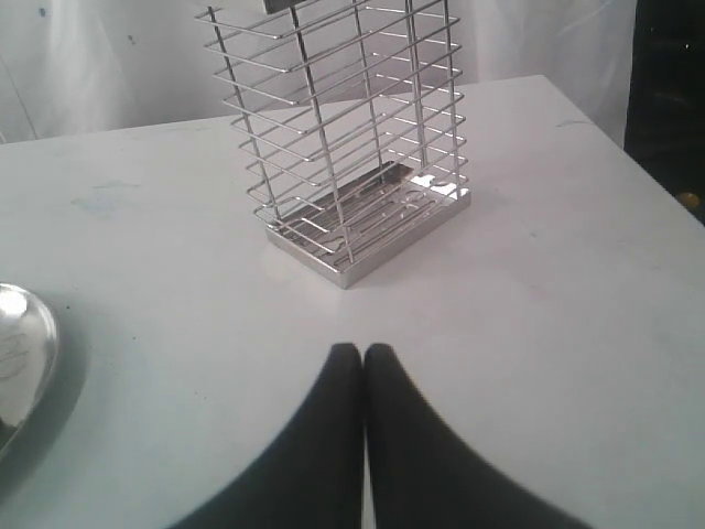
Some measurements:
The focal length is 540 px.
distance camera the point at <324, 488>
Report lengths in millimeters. 67mm
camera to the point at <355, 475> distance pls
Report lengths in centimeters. 8.6cm
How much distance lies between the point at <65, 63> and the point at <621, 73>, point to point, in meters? 0.757m
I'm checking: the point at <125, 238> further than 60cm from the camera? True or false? false
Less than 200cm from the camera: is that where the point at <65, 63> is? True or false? true
